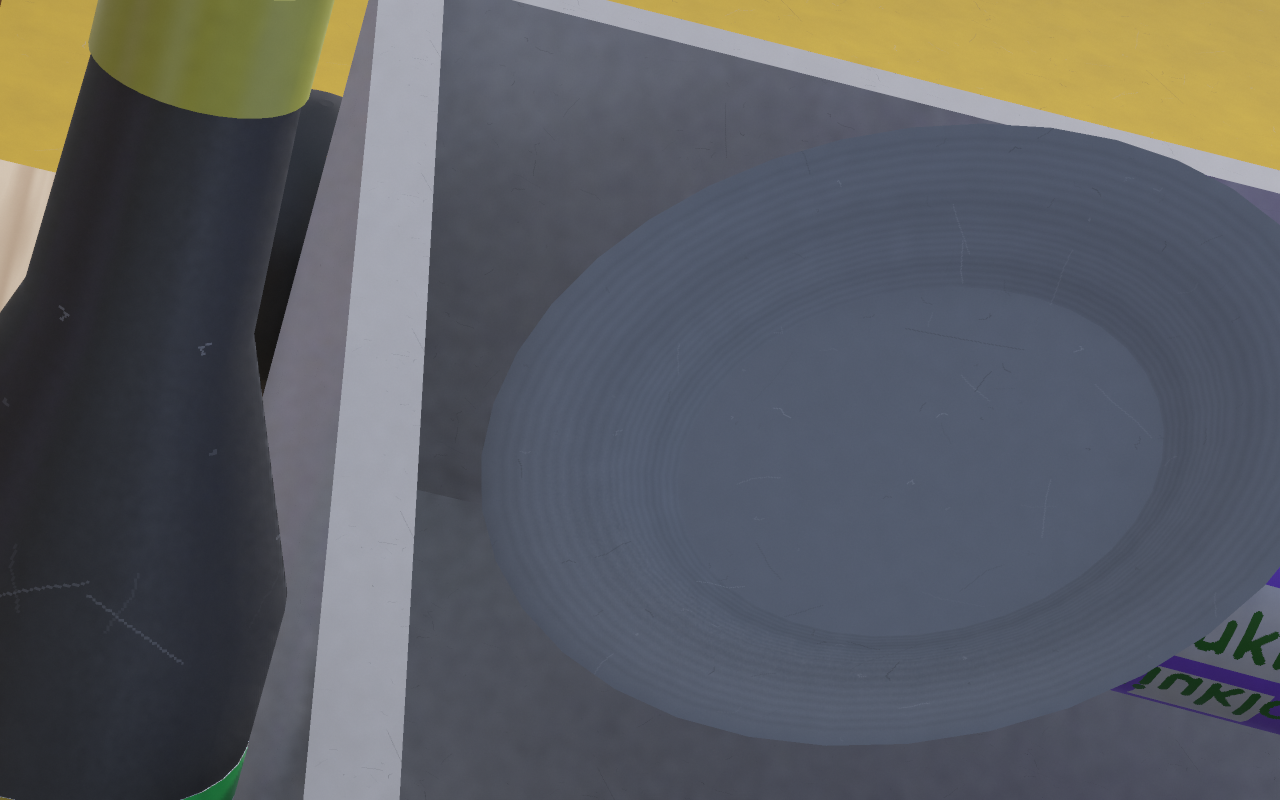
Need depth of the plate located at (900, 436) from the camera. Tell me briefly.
Roughly 78.6 centimeters.
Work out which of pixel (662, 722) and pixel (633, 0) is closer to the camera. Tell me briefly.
The closer one is pixel (662, 722).
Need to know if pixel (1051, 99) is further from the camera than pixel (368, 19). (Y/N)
Y
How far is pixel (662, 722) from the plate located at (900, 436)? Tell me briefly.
I get 10.6 centimeters.
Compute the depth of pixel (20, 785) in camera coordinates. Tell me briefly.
56.9 centimeters, roughly.
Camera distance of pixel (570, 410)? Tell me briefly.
Estimated at 79.6 centimeters.
